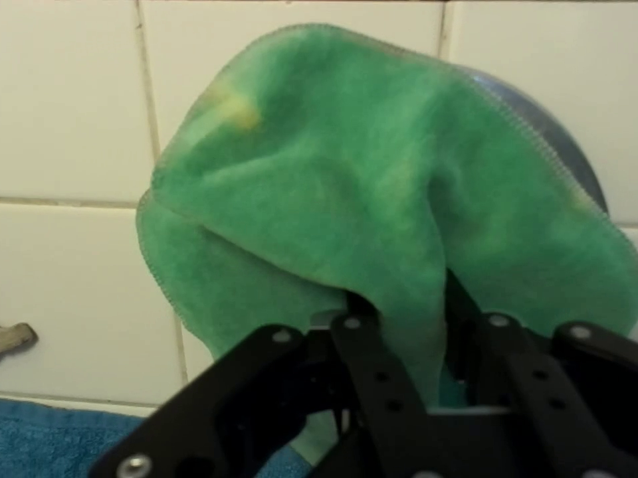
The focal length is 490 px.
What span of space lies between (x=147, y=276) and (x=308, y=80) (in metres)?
0.13

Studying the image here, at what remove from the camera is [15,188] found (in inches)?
8.30

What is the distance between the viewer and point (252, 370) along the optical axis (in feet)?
0.35

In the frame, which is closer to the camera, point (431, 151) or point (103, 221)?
point (431, 151)

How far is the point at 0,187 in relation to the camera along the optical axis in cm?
21.1

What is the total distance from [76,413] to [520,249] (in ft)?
0.77

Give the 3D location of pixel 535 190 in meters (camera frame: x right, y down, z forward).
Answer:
(0.068, -0.015, 0.154)

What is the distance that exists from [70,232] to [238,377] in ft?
0.50

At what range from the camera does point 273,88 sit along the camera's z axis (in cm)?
13.7

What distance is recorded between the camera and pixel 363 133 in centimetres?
14.7

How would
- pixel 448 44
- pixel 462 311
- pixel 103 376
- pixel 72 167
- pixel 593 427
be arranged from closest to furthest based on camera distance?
1. pixel 593 427
2. pixel 462 311
3. pixel 448 44
4. pixel 72 167
5. pixel 103 376

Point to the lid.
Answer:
[549, 126]

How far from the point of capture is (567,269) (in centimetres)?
16.1

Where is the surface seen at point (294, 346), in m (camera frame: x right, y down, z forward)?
(-0.006, 0.026, 0.118)

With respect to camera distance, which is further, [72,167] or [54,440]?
[54,440]

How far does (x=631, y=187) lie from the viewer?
0.19 metres

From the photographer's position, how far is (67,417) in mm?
257
